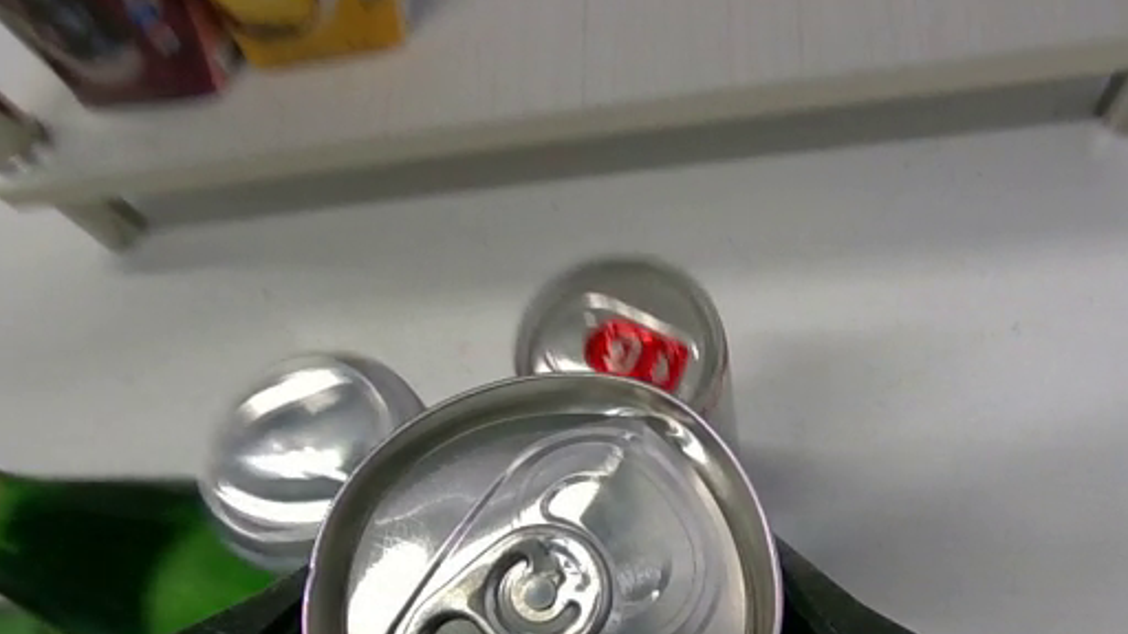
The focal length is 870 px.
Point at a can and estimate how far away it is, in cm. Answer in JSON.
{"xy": [545, 599], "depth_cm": 10.0}
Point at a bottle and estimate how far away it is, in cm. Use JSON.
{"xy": [120, 562], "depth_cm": 21.5}
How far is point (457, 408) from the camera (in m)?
0.110
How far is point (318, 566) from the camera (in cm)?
10.4
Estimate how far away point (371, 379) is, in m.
0.204
